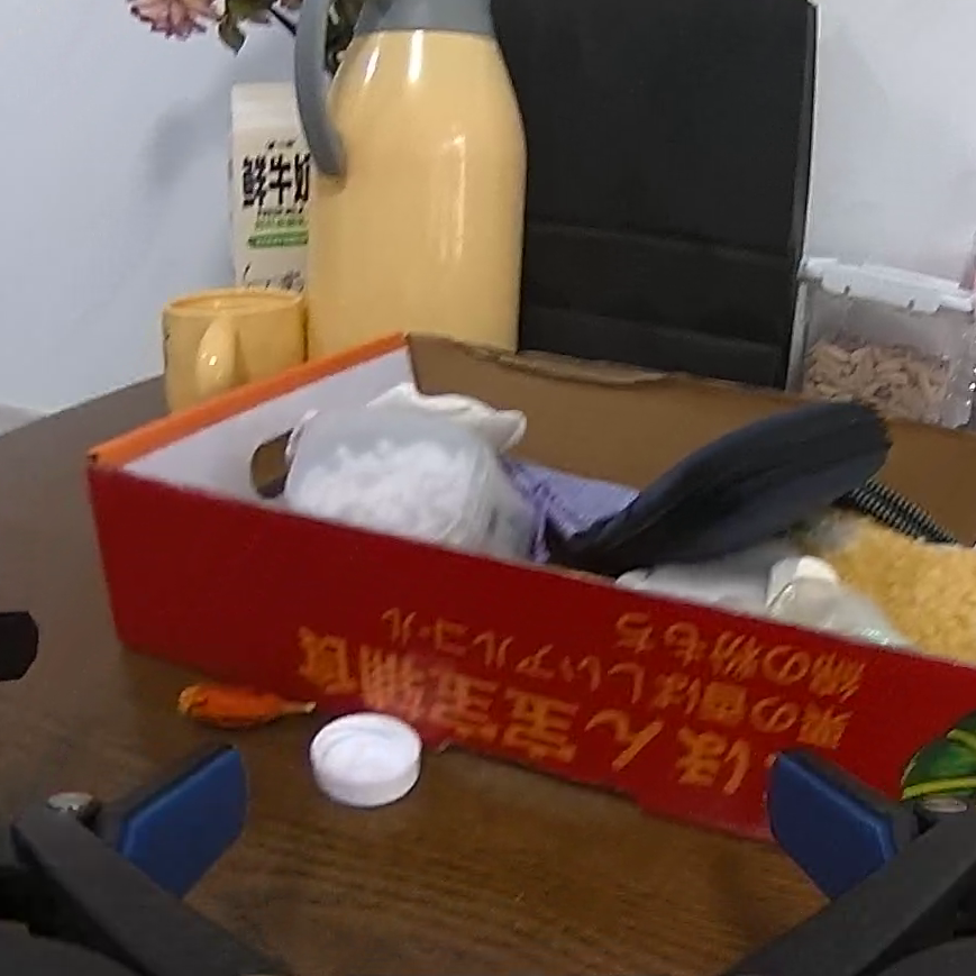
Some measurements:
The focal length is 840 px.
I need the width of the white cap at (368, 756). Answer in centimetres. 3.0 cm
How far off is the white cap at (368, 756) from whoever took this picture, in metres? 0.222 m
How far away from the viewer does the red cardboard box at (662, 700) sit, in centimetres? 20.0 cm
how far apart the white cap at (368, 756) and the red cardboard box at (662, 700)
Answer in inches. 3.2 in
